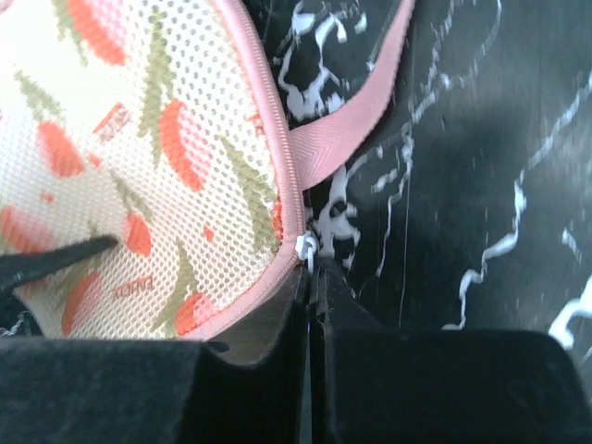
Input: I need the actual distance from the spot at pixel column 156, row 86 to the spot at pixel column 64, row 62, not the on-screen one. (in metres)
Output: Approximately 0.040 metres.
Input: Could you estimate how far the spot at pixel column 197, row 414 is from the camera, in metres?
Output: 0.038 metres.
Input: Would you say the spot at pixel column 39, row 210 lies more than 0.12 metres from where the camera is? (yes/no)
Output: Yes.
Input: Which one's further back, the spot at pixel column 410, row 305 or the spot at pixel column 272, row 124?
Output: My answer is the spot at pixel column 410, row 305.
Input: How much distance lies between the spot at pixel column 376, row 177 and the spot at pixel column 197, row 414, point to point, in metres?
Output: Somewhere around 0.129 metres.
